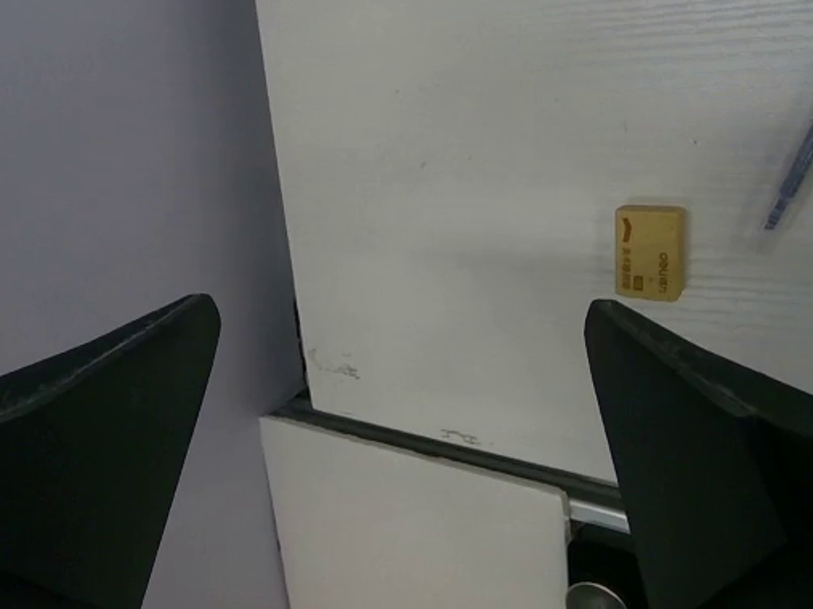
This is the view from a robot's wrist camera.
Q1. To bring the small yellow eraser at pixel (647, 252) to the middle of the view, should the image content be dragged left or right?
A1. left

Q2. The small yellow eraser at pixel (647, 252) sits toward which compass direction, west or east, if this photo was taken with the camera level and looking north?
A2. east

